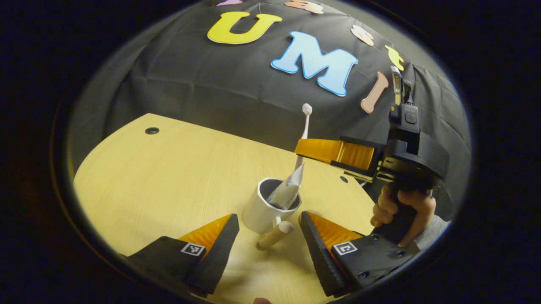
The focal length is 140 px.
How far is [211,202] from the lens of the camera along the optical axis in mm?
221

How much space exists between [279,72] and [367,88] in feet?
1.578

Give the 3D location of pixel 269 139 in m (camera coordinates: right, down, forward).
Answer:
(-0.003, -0.077, 0.630)

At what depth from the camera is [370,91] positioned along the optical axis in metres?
0.495

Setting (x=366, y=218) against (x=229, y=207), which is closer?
(x=229, y=207)

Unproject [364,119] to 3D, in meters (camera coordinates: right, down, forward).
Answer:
(0.509, -0.209, 0.576)

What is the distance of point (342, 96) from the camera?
53.5 cm

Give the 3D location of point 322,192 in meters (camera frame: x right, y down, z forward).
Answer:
(0.169, 0.144, 0.398)

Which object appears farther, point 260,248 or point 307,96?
point 307,96

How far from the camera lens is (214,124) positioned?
1.842ft

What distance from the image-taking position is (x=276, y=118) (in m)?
0.581

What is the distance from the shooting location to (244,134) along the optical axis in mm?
605

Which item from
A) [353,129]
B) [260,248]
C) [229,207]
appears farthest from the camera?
[353,129]

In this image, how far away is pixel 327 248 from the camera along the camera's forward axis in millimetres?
68

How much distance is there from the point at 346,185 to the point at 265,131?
0.481 m

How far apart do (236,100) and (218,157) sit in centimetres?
30.9

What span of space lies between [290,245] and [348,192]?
41.3cm

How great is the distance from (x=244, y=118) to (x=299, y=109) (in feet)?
0.823

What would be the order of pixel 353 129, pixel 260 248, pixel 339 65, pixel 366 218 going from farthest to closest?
pixel 353 129 > pixel 339 65 > pixel 366 218 > pixel 260 248

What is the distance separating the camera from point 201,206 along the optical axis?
0.666 feet

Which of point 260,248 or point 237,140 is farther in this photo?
point 237,140

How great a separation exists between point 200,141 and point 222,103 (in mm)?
229

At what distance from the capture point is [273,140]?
63.6 centimetres
